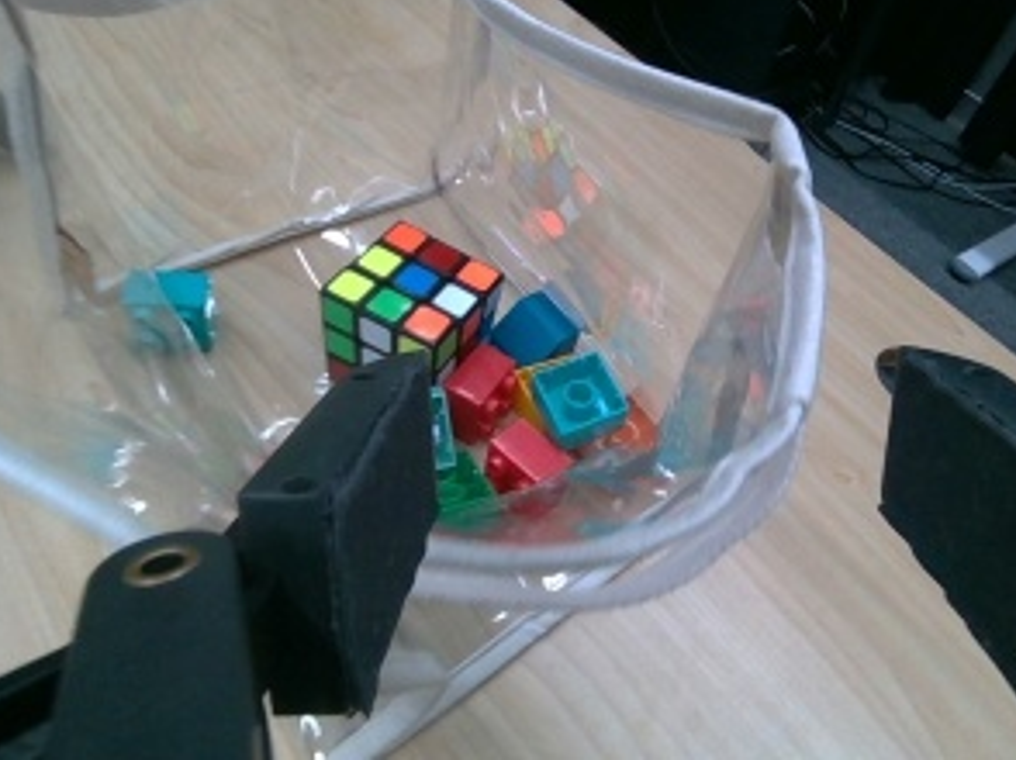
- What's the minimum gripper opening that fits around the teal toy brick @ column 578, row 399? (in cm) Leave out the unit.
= 3.5
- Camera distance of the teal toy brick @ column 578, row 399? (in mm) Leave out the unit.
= 321
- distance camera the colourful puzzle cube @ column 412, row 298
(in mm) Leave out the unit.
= 312
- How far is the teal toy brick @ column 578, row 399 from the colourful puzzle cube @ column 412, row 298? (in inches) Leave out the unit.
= 3.2
